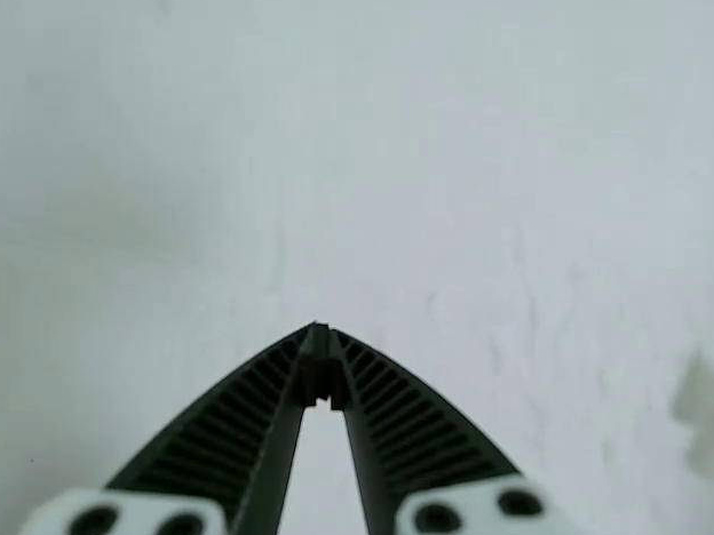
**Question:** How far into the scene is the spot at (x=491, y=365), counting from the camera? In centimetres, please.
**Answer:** 26.3 cm.

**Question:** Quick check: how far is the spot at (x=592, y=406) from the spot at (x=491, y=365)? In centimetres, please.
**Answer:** 5.3 cm.

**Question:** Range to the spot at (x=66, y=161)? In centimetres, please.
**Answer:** 28.4 cm.

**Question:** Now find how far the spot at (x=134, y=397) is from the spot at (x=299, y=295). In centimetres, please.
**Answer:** 9.7 cm.

